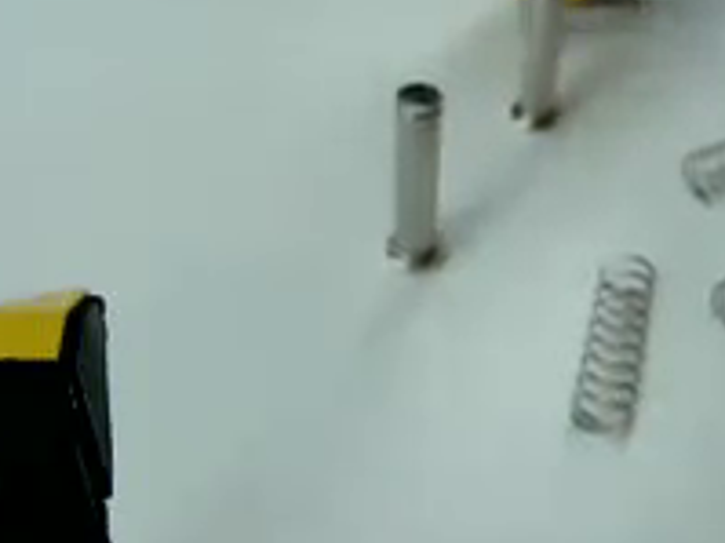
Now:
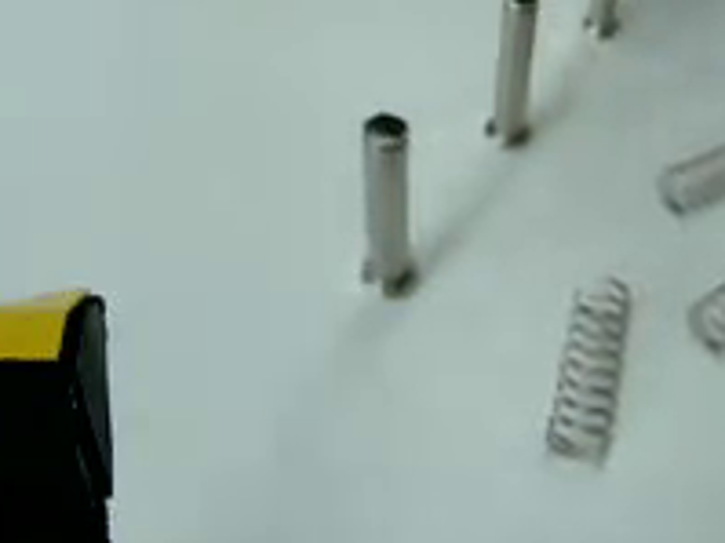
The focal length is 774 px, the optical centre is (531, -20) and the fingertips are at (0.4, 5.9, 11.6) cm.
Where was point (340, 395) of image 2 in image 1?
[362, 373]
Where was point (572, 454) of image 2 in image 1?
[595, 431]
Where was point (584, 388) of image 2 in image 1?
[608, 364]
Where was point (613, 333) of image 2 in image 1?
[638, 309]
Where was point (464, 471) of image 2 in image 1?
[483, 453]
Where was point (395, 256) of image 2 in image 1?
[422, 231]
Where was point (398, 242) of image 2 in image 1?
[426, 217]
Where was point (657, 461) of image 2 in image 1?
[678, 442]
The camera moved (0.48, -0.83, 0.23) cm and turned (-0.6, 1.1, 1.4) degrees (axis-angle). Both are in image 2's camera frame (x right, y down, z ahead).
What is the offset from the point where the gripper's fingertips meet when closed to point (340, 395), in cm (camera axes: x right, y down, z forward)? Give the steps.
In image 1: (362, 373)
Lens distortion: too large to triangulate
Depth by eye ≈ 17.5 cm
Right of the camera ≈ -4.9 cm
Down from the camera ≈ 10.7 cm
From the fingertips = (right, down, depth) − fingertips = (-4.9, 10.7, 17.5) − (0.4, 5.9, 11.6) = (-5.3, 4.8, 5.9) cm
Would closing now pinch that exact spot? no
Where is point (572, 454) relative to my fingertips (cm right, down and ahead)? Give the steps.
In image 1: (595, 431)
Lens distortion: too large to triangulate
Depth by eye ≈ 16.7 cm
Right of the camera ≈ 1.0 cm
Down from the camera ≈ 11.9 cm
From the fingertips = (right, down, depth) − fingertips = (1.0, 11.9, 16.7) − (0.4, 5.9, 11.6) = (0.6, 6.0, 5.1) cm
Would closing now pinch that exact spot? no
